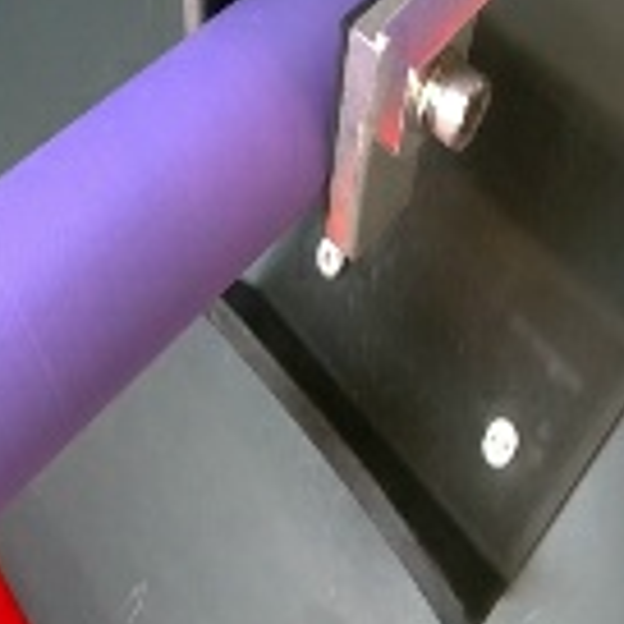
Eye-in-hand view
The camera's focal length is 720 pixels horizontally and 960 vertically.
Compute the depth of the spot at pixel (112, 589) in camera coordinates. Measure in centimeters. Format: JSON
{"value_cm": 29.3}
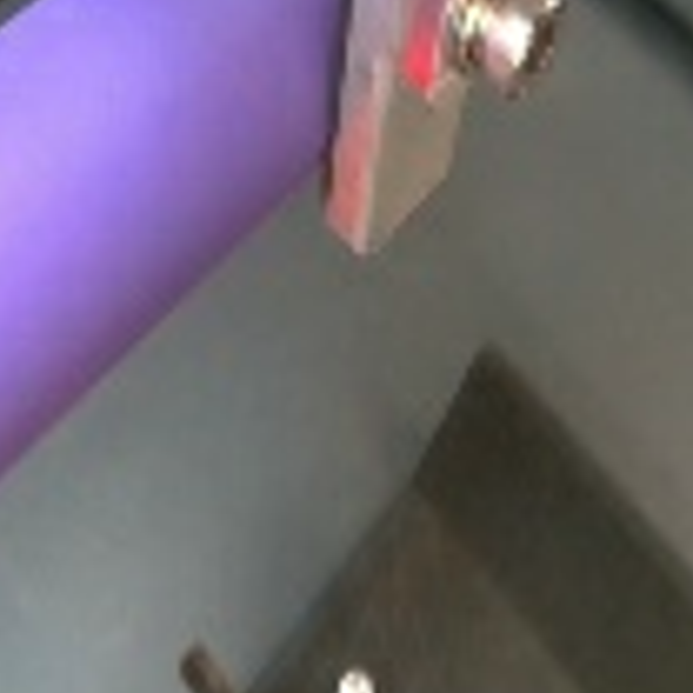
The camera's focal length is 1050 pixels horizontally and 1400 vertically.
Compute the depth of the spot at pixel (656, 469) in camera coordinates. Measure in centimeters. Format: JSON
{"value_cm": 31.8}
